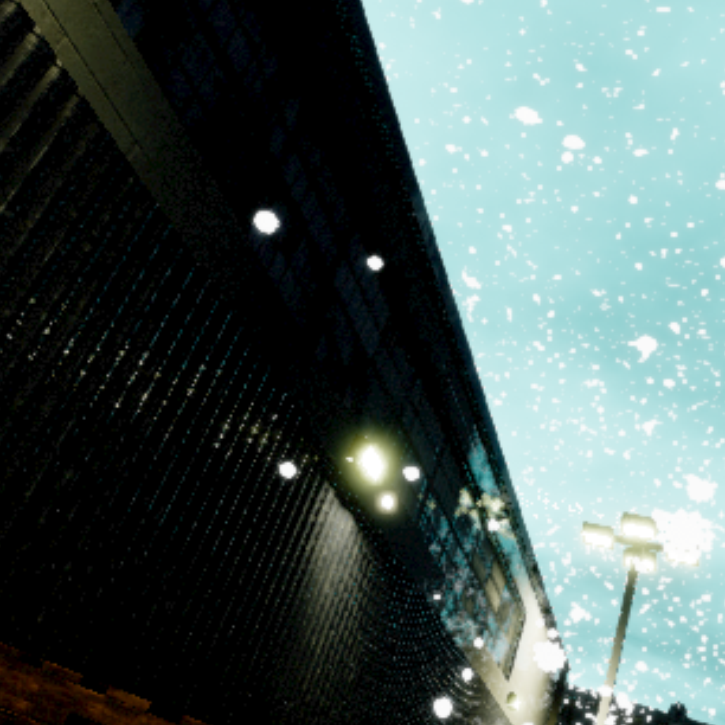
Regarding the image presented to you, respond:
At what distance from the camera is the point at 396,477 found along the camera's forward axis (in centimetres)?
870

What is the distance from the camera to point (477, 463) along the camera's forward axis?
10940 mm

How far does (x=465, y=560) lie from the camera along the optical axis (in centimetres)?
1147

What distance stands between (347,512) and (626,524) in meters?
10.5

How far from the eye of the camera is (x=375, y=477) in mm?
7374

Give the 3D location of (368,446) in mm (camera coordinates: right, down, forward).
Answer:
(54, 848, 7177)

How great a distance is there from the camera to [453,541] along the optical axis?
10.8m

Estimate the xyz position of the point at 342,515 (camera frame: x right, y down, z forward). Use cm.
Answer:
(-20, 152, 721)

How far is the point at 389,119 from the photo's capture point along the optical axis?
275 inches

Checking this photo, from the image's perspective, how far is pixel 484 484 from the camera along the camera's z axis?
37.4 ft

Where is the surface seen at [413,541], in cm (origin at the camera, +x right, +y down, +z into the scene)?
(61, 221, 898)

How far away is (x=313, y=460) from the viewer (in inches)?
260

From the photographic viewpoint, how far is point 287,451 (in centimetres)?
620
